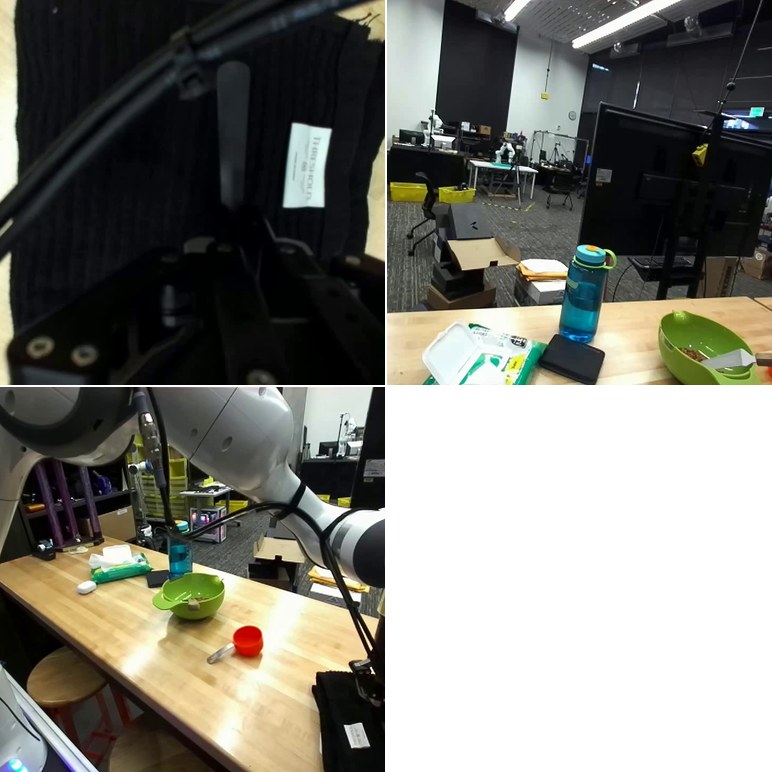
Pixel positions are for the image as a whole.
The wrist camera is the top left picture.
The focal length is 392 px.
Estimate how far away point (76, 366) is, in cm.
8.5
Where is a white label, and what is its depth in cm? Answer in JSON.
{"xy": [307, 165], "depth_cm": 18.8}
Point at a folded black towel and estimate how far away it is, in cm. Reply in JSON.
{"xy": [122, 224], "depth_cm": 18.5}
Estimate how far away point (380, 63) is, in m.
0.198
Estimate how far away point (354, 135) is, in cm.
19.3
